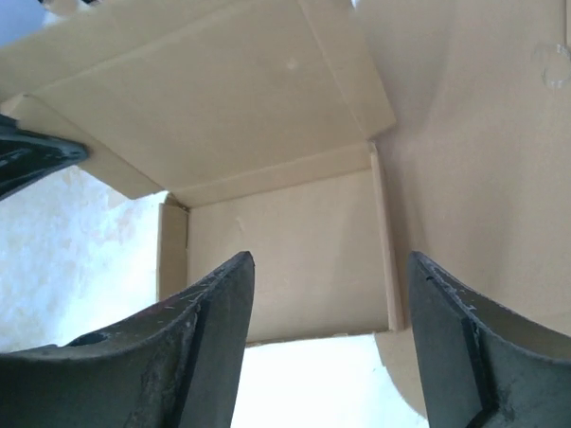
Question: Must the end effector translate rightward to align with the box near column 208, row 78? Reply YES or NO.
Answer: NO

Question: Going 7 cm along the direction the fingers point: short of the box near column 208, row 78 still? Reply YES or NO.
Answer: YES

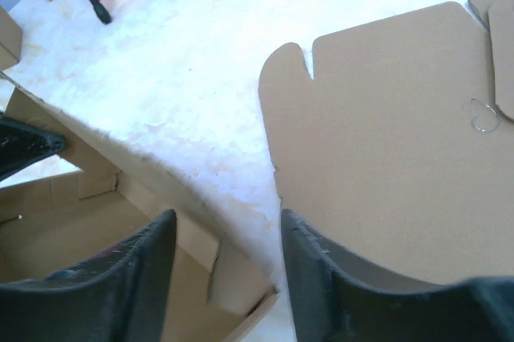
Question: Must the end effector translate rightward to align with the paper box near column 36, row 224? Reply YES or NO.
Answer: NO

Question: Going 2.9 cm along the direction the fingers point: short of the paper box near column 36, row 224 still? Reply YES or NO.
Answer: YES

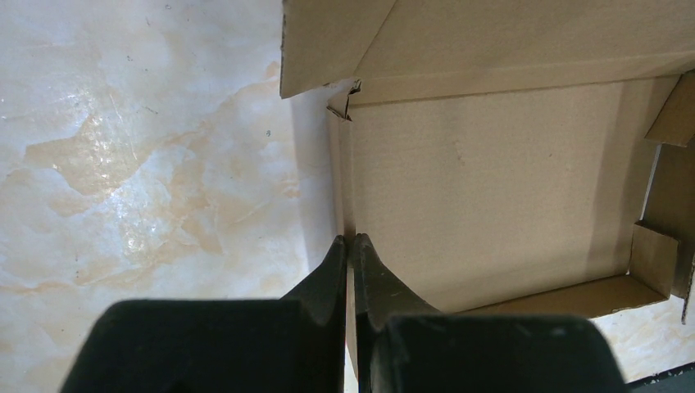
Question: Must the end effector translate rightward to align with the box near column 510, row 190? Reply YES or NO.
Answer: YES

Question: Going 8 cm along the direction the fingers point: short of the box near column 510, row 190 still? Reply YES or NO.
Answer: NO

